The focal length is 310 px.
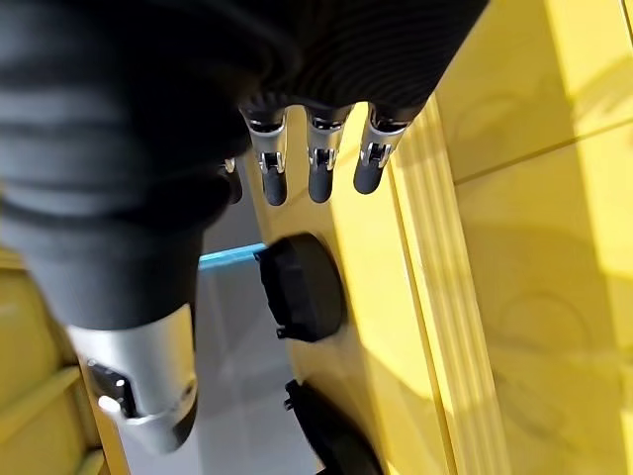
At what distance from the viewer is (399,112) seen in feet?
0.346

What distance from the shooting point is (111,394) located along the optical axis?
0.071 m

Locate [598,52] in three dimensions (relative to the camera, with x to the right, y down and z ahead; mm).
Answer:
(164, -110, 169)

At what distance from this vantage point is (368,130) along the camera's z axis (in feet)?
0.430

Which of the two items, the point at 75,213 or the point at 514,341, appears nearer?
the point at 75,213

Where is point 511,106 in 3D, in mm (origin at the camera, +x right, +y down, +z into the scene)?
(149, -104, 222)

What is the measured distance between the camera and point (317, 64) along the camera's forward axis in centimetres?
6.6

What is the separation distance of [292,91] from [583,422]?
0.981 feet

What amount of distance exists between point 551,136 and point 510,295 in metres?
0.122

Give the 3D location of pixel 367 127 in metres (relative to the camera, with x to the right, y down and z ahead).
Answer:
(0.027, -0.052, 0.130)

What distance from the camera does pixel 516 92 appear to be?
0.217m

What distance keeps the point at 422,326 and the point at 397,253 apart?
0.182ft

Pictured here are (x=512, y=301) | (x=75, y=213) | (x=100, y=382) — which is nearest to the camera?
(x=75, y=213)

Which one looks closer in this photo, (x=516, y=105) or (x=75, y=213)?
(x=75, y=213)

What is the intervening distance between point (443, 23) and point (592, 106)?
185mm

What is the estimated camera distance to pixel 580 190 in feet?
0.636

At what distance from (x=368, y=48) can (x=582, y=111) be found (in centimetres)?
19.7

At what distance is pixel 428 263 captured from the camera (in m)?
0.215

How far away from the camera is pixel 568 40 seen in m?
0.181

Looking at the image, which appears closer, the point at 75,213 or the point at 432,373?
the point at 75,213

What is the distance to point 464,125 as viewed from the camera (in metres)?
0.259

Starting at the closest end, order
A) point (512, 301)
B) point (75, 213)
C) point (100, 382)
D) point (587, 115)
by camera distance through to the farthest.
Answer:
point (75, 213) → point (100, 382) → point (587, 115) → point (512, 301)

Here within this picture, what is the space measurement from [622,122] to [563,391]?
18.7 centimetres
